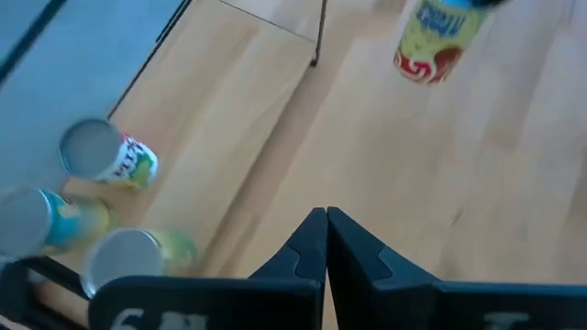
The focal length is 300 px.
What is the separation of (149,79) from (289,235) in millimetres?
285

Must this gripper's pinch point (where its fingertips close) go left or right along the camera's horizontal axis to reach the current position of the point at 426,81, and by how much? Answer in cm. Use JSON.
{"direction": "right", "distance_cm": 12.6}

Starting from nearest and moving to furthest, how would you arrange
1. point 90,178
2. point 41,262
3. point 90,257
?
point 90,257
point 90,178
point 41,262

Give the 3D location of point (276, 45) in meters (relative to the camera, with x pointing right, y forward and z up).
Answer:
(-0.027, 0.416, 0.172)

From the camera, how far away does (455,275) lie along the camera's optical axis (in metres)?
0.391

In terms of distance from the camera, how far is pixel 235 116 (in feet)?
1.289

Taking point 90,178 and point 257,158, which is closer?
point 90,178

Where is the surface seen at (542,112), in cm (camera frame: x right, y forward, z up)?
(37.4, 44.5, 8.4)

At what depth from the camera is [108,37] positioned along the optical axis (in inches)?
56.62

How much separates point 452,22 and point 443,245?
0.281 metres

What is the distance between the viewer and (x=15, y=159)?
1294 mm

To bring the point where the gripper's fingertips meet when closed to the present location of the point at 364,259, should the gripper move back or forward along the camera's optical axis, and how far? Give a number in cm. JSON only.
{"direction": "back", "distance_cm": 4.3}

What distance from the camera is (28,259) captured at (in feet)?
1.217

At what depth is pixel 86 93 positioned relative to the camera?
136.7 centimetres

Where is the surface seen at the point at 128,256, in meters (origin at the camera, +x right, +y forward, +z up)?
(-0.145, 0.256, -0.077)

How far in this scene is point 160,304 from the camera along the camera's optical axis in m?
0.036

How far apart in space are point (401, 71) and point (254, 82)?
19.1 centimetres

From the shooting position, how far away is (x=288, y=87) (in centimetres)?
40.4

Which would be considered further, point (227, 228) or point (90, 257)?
point (227, 228)

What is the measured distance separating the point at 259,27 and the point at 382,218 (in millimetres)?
320

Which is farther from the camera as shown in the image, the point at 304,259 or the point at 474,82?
the point at 474,82

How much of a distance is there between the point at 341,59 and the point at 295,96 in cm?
9.7

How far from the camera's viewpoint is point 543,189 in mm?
419

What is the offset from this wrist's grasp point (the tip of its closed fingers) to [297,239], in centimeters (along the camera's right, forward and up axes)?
(-1.0, -3.3, 0.0)

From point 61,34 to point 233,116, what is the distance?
1.606 m

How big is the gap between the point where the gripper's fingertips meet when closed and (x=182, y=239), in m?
0.264

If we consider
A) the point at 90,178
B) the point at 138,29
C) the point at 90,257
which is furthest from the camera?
the point at 138,29
